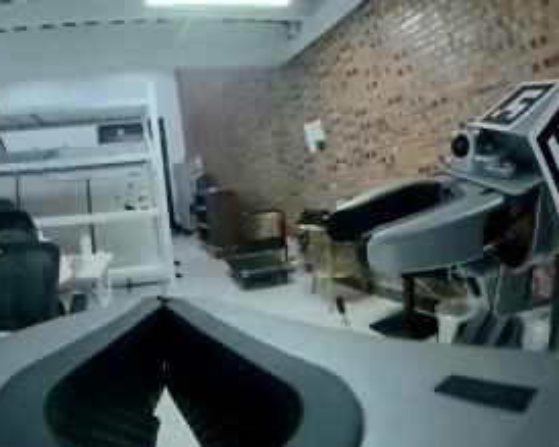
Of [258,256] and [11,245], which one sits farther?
[258,256]

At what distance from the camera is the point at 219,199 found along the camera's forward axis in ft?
15.35

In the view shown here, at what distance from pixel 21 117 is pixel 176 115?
607.5cm

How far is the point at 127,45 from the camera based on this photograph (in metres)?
2.38

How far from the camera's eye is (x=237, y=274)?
11.579 feet

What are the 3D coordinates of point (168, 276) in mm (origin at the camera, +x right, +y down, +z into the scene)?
(-783, 417, 2210)

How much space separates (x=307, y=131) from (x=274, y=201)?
122.9cm

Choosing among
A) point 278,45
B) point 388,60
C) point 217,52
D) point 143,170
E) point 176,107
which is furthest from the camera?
point 176,107

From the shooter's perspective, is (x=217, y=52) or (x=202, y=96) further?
(x=202, y=96)

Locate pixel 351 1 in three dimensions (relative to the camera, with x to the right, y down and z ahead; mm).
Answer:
(769, -1838, 2330)

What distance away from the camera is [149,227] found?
3.57 metres

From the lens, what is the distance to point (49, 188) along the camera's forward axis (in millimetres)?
2957

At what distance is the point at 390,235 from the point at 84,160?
228.1 cm

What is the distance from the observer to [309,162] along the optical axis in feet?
11.54

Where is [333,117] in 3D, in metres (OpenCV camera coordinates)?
(0.568, -1.006, 3.018)

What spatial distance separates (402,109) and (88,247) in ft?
8.14

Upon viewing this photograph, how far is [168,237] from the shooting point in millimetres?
2167

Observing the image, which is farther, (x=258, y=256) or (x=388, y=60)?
(x=258, y=256)

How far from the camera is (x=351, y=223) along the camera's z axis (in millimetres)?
259

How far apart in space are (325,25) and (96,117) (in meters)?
2.35

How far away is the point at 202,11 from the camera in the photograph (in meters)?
2.39

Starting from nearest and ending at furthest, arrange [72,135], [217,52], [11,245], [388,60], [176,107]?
[11,245] → [388,60] → [217,52] → [72,135] → [176,107]

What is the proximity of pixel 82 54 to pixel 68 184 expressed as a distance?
5.399ft
